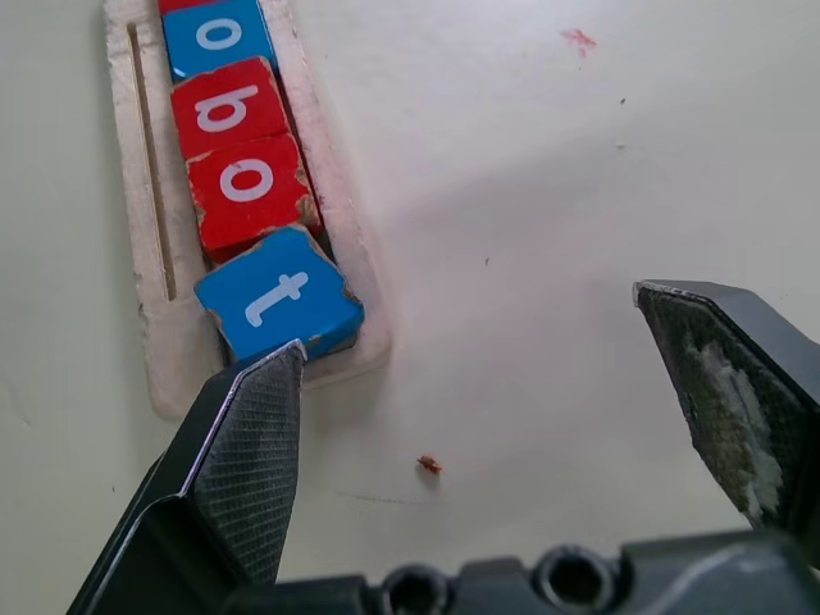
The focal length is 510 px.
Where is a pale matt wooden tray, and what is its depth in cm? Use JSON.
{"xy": [181, 338], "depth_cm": 12.3}
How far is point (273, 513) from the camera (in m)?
0.08
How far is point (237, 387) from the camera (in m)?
0.08
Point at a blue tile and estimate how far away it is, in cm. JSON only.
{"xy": [279, 294], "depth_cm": 12.2}
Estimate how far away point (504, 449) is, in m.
0.12
